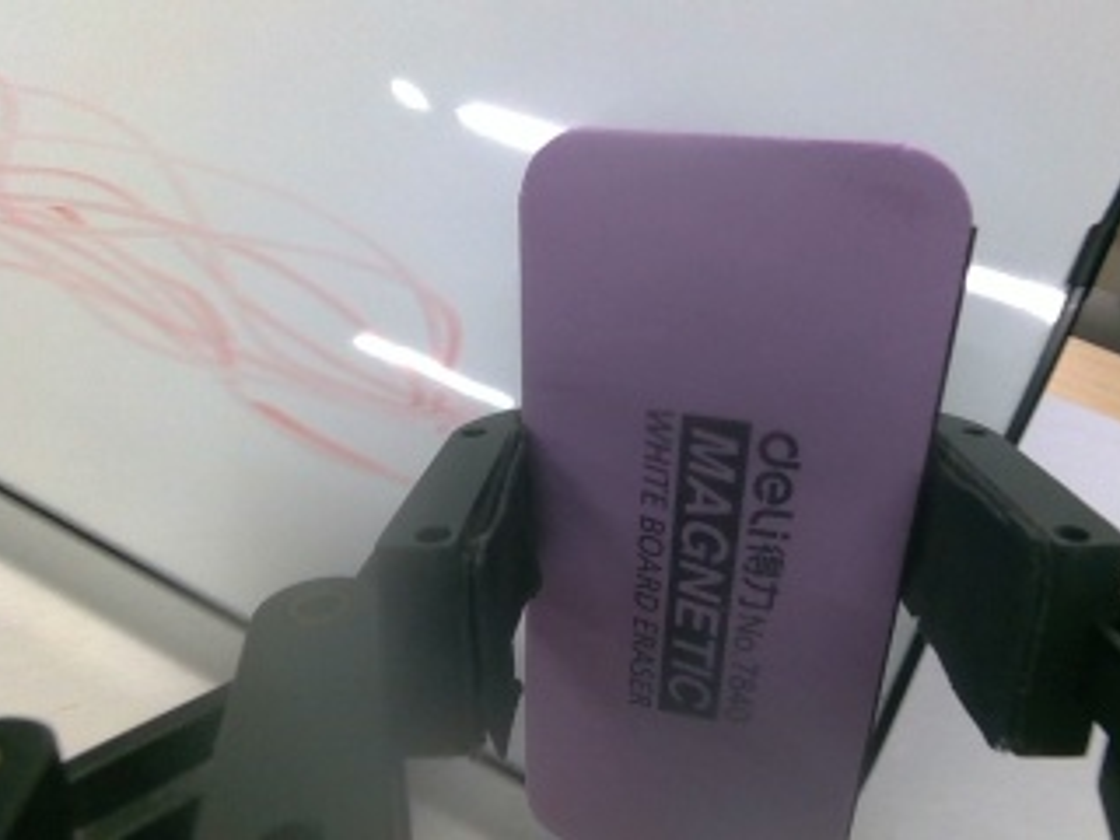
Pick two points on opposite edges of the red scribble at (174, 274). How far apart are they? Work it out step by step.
Actual span ~ 4.6 cm
Endpoints: (142, 343), (223, 169)
Span in pixels = sqrt((223 - 142)**2 + (343 - 169)**2) = 192 px
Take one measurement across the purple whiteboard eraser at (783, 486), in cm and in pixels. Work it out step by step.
Actual span ~ 4.3 cm
Endpoints: (537, 486), (918, 486)
Span in pixels = 918 - 537 = 381 px
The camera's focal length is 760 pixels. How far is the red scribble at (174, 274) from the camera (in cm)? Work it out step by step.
Depth = focal length * actual span / span in pixels = 760 * 4.6 / 192 = 18.2 cm
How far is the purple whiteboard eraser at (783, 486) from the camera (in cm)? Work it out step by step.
Depth = focal length * actual span / span in pixels = 760 * 4.3 / 381 = 8.6 cm
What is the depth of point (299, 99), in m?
0.17
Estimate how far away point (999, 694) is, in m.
0.07
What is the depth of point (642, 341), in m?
0.08
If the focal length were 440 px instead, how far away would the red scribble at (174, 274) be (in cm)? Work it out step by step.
Depth = focal length * actual span / span in pixels = 440 * 4.6 / 192 = 10.5 cm
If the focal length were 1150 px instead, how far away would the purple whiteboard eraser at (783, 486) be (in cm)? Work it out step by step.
Depth = focal length * actual span / span in pixels = 1150 * 4.3 / 381 = 13.0 cm
